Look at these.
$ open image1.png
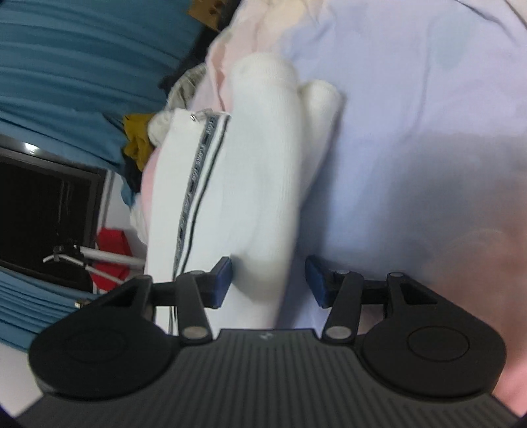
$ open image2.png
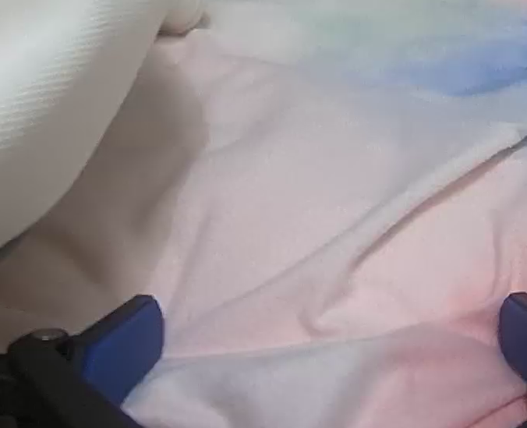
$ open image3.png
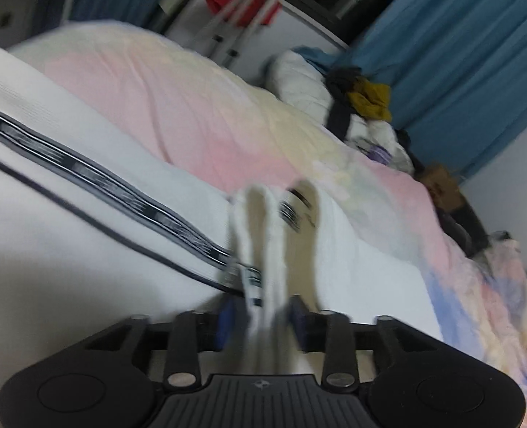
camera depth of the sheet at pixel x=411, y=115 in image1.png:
105mm.
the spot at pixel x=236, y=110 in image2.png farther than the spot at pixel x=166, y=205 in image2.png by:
48mm.
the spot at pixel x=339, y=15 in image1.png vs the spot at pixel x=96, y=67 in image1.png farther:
The spot at pixel x=96, y=67 in image1.png.
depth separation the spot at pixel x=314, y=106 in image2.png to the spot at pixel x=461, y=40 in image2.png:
65mm.
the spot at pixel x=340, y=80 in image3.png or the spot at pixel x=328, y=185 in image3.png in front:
The spot at pixel x=328, y=185 in image3.png.
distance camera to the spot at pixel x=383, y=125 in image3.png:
1088mm.
